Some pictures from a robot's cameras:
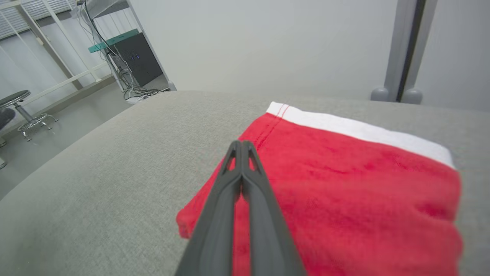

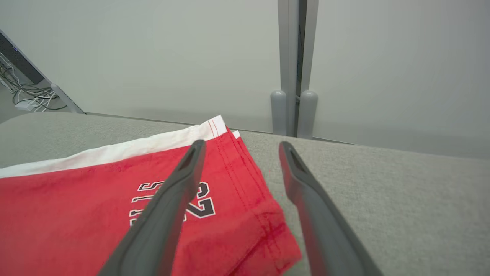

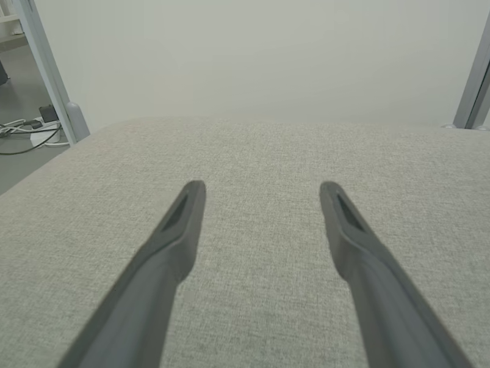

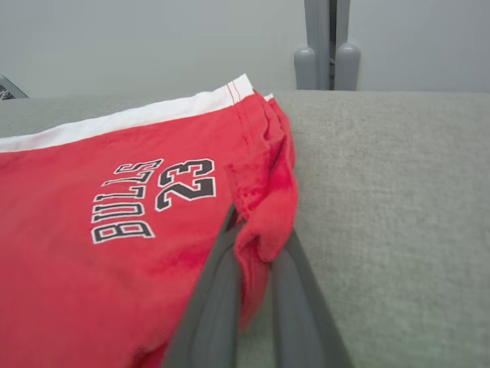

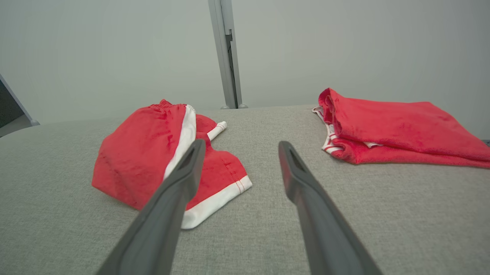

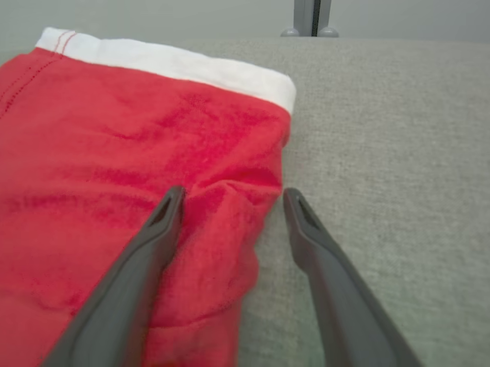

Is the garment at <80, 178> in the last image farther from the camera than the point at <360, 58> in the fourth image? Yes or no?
no
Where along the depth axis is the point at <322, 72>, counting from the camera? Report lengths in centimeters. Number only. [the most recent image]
17.9
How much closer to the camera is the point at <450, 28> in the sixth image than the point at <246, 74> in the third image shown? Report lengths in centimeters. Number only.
26.9
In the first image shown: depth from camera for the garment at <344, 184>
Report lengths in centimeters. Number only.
11.7
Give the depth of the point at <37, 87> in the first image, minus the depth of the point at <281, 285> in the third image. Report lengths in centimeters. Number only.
171.7
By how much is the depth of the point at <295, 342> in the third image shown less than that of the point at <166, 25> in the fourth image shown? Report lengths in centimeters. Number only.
27.5
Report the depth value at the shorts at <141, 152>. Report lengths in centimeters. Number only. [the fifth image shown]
19.6
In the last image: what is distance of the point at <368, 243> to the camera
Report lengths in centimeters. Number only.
10.1
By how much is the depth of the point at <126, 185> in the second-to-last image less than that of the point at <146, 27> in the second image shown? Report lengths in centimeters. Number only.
24.6
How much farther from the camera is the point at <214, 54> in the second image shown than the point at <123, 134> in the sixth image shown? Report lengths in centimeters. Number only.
31.8
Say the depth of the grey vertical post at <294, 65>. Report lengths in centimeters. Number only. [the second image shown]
39.9
